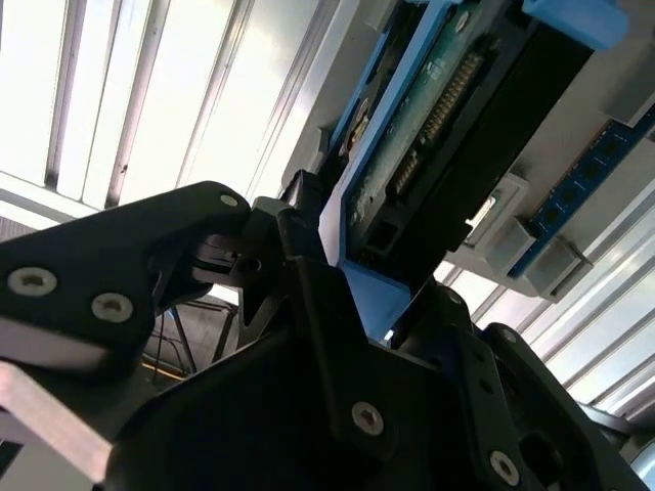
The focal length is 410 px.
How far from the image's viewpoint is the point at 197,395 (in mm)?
62

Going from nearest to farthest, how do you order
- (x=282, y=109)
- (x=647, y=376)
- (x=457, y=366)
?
(x=457, y=366)
(x=282, y=109)
(x=647, y=376)

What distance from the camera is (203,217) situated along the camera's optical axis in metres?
0.096

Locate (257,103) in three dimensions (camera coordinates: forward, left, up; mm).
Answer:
(239, 40, 83)

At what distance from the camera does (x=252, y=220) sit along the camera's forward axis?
0.359 ft

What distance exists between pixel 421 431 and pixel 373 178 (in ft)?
0.221

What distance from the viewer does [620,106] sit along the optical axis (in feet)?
0.711

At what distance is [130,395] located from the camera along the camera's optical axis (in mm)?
63

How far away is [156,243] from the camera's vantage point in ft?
0.270

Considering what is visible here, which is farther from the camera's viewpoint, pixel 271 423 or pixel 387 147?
pixel 387 147

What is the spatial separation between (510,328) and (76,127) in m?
0.265

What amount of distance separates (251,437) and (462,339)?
5.6 centimetres

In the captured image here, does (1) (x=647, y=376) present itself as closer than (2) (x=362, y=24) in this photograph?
No

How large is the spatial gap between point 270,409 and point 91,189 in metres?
0.260

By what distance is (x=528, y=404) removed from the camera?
0.097 m

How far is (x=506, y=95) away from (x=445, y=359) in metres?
0.059

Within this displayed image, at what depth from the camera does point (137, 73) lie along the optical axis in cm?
23.2

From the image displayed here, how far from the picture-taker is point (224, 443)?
0.191 ft

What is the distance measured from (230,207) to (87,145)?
8.05 inches

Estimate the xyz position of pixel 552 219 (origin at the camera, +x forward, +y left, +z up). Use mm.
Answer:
(244, -137, 15)

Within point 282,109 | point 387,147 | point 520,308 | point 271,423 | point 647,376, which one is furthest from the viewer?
point 647,376

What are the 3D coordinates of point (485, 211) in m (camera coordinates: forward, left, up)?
(0.249, -0.098, 0.020)

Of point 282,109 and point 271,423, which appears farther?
point 282,109
